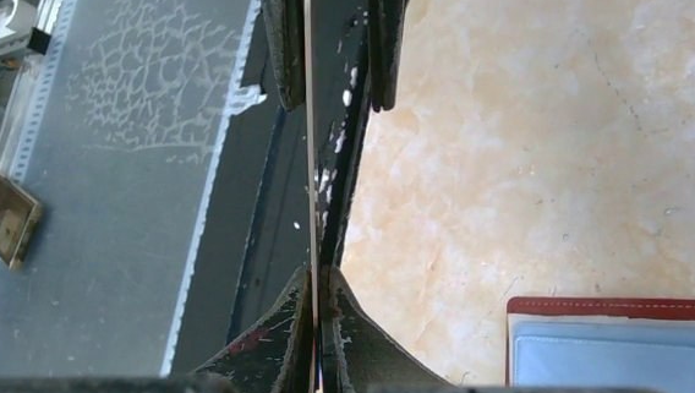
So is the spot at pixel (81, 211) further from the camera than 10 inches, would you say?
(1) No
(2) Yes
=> 2
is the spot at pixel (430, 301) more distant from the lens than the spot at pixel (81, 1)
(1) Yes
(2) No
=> 2
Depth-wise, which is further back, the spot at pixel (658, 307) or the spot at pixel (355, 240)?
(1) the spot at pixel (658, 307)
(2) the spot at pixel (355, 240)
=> 2
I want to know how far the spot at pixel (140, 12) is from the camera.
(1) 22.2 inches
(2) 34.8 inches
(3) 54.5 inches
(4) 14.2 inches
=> 1
